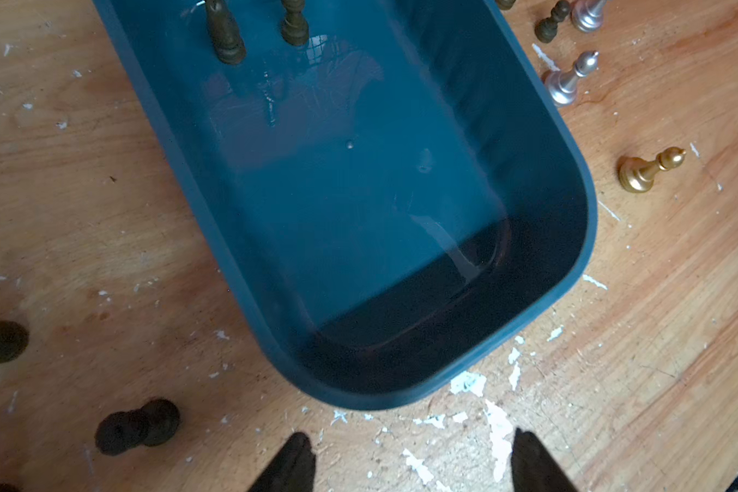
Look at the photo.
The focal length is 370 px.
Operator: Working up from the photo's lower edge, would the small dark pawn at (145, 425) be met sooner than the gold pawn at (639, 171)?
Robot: yes
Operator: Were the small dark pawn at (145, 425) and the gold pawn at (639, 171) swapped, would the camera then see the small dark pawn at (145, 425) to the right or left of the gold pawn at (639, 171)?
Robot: right
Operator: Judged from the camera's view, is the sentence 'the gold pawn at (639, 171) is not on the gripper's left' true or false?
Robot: true
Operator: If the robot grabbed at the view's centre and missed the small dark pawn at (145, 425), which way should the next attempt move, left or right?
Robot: left
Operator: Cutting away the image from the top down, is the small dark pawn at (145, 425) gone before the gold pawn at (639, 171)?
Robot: no
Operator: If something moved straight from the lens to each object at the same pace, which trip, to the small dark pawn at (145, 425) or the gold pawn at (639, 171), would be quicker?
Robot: the small dark pawn
